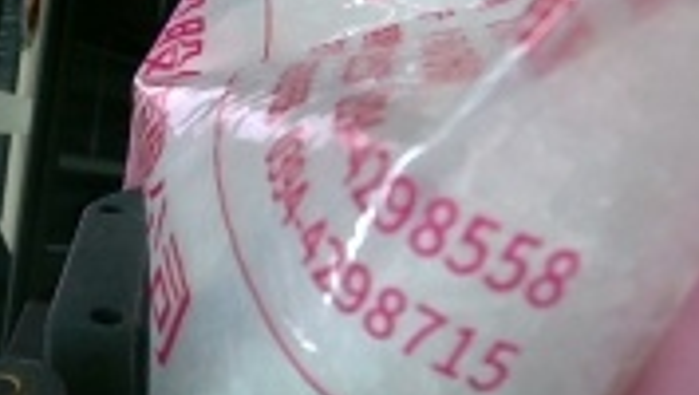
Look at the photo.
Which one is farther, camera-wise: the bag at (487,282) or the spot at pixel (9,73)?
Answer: The spot at pixel (9,73).
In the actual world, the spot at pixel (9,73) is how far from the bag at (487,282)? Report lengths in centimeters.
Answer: 139.0 cm.
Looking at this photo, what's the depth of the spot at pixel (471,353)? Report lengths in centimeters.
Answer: 6.5 cm.
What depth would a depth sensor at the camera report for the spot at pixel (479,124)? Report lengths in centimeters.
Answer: 6.4 cm.
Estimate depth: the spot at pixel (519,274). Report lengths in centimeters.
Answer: 6.3 cm.
